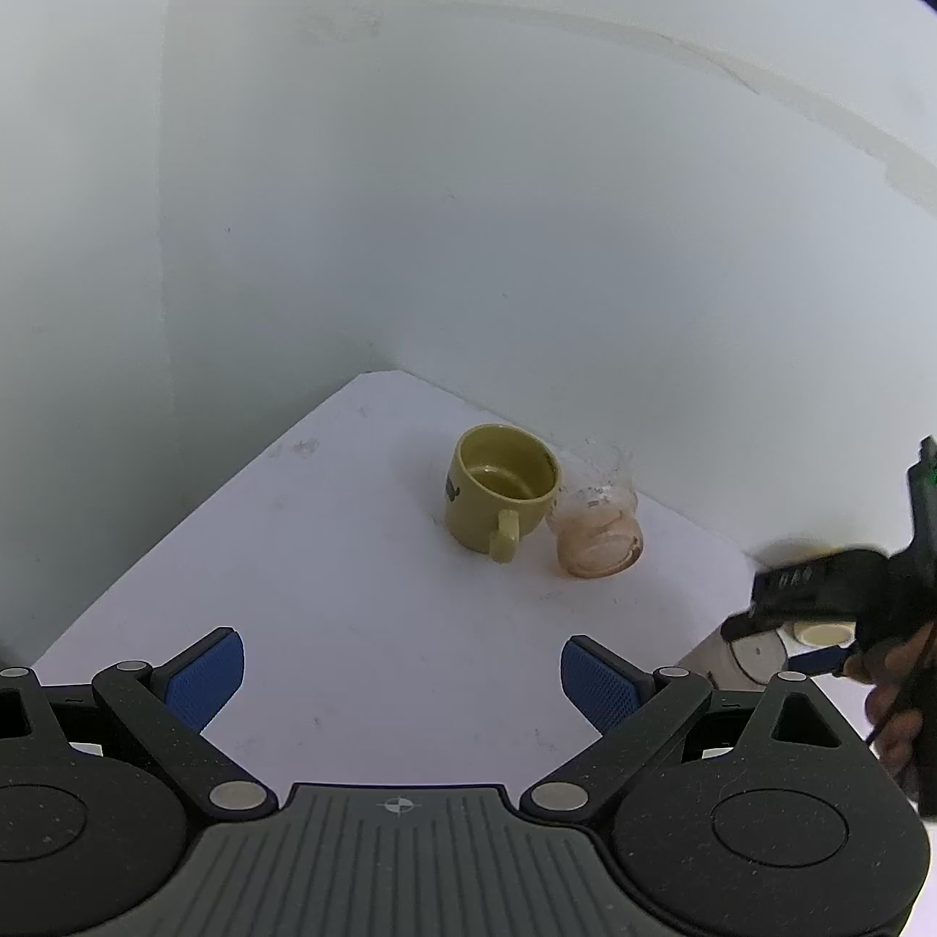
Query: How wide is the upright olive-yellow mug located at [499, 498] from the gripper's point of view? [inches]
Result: I'd estimate 3.5in.
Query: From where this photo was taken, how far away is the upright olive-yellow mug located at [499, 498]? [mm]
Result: That's 392mm.
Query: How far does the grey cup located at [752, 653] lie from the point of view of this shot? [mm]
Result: Roughly 307mm.
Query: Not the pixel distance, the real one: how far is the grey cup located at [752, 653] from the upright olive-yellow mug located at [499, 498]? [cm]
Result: Estimated: 22.0cm.
